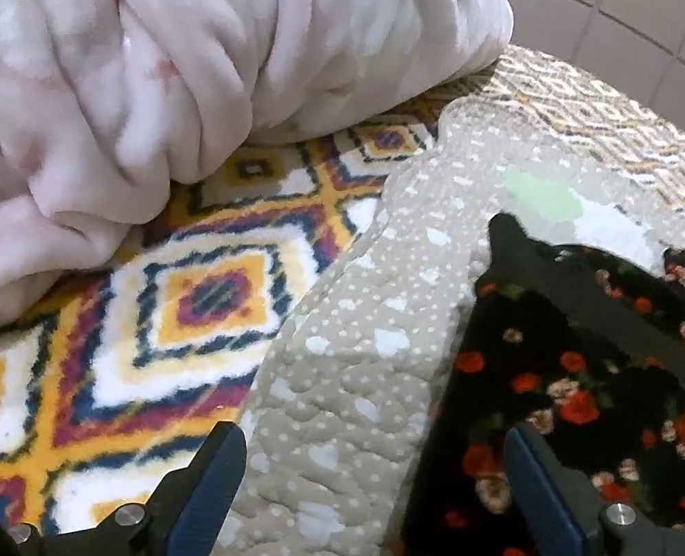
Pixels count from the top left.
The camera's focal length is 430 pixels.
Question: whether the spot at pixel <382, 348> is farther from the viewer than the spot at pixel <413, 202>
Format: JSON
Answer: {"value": false}

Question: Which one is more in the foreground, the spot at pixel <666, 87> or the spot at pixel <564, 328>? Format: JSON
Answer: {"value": "spot at pixel <564, 328>"}

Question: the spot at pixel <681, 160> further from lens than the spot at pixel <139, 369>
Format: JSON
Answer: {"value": true}

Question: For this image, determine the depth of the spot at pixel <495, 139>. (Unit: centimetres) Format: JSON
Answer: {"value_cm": 43}

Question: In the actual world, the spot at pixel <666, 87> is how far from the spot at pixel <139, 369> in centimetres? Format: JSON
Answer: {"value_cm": 222}

